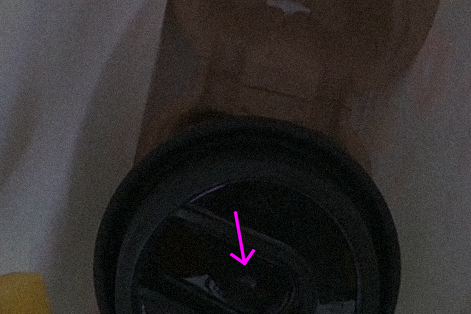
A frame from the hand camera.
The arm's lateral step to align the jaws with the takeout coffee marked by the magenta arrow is 0.5 centimeters to the left.
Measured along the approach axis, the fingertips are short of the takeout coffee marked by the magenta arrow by 3.3 centimeters.
